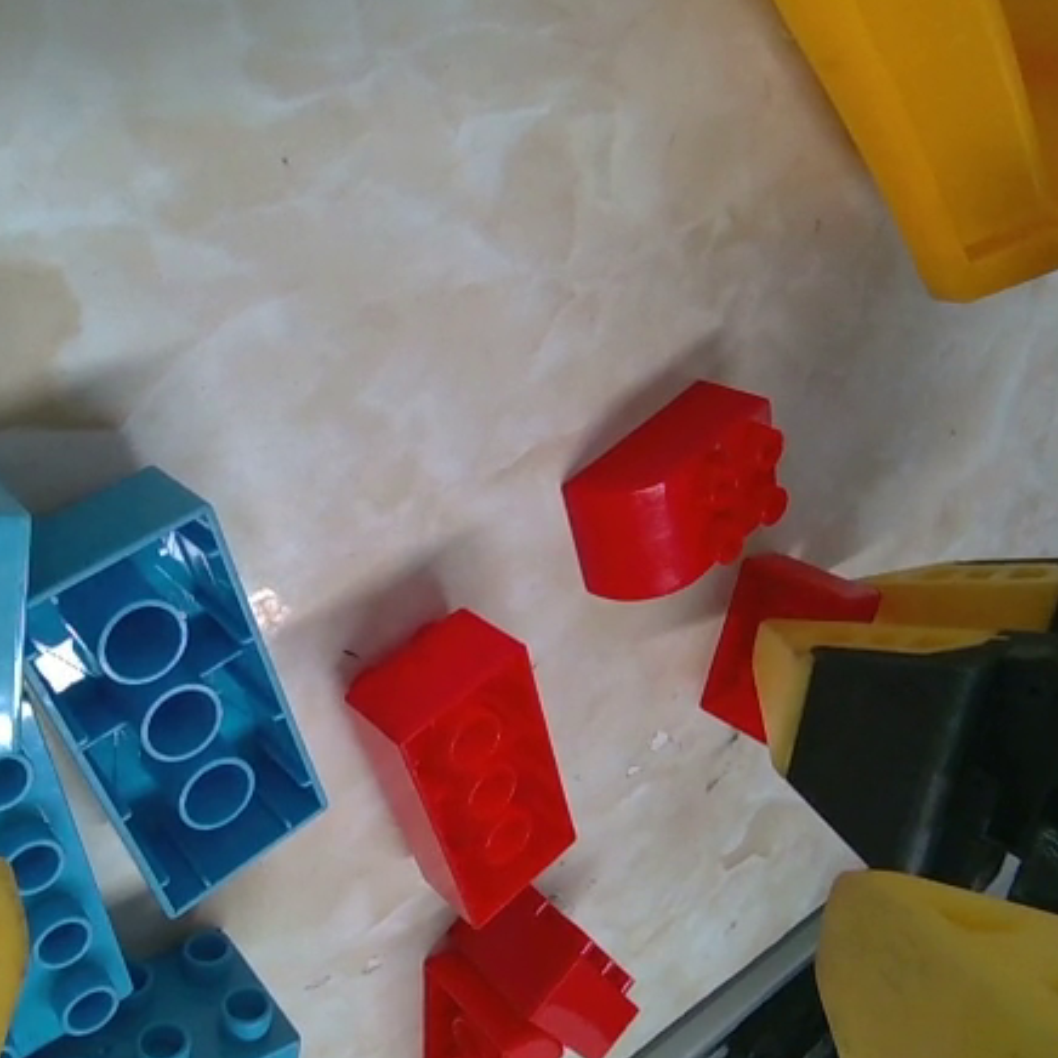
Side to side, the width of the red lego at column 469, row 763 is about 1.4 inches.
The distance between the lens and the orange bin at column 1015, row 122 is 7.2 inches.
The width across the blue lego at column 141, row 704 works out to 1.2 inches.
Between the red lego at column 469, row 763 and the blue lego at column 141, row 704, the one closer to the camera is the blue lego.
